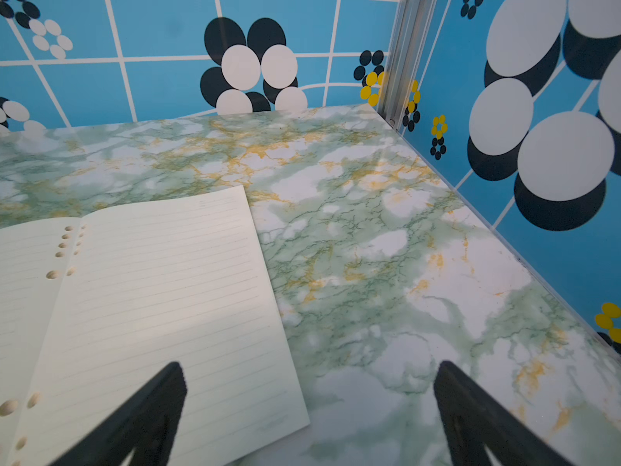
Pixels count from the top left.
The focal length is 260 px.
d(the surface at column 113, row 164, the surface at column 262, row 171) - 18 centimeters
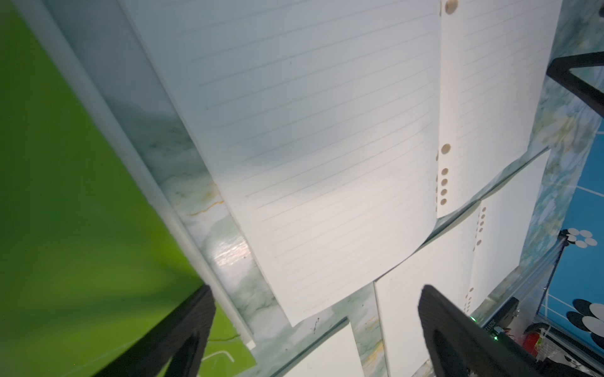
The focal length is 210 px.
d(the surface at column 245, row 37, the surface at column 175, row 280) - 11 centimeters
